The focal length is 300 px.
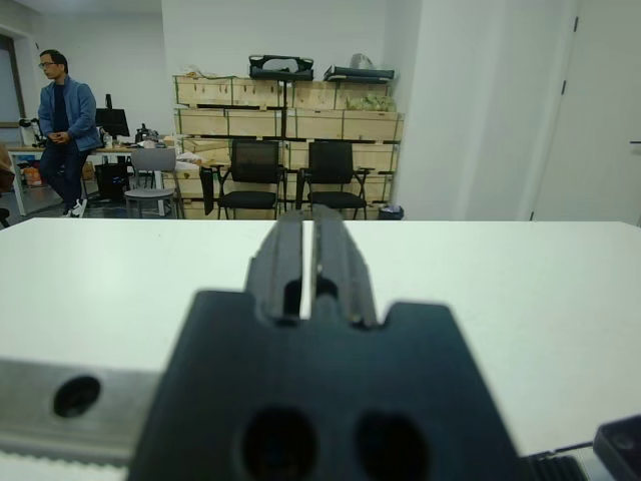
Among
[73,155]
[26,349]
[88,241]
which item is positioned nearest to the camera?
[26,349]

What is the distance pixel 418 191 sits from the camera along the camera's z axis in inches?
101.18

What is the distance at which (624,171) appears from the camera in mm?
1735

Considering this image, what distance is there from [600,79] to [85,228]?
2.886 metres

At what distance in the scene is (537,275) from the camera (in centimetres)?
43.5

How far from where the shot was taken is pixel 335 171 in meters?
2.561

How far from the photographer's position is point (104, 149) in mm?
2706

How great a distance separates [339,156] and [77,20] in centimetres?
363.6

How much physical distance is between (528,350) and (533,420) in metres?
0.091

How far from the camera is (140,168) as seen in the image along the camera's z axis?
239.4 cm

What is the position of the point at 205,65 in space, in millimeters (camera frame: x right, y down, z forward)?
(-947, -1722, 2879)

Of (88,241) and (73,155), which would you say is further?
(73,155)

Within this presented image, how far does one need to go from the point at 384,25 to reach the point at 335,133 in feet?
3.925

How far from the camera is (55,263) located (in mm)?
442

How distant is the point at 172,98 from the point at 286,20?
1307 millimetres

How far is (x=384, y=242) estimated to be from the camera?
0.567 meters

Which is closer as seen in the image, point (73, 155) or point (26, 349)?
point (26, 349)

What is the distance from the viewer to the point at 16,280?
0.386m

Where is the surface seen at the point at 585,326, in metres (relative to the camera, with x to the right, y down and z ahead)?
(0.304, 0.090, 0.311)

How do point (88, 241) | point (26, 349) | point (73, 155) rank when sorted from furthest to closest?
1. point (73, 155)
2. point (88, 241)
3. point (26, 349)

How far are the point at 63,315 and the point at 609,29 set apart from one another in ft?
9.871

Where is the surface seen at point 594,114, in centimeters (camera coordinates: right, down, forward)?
(193.5, -84.6, 190.0)

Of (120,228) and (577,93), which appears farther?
(577,93)
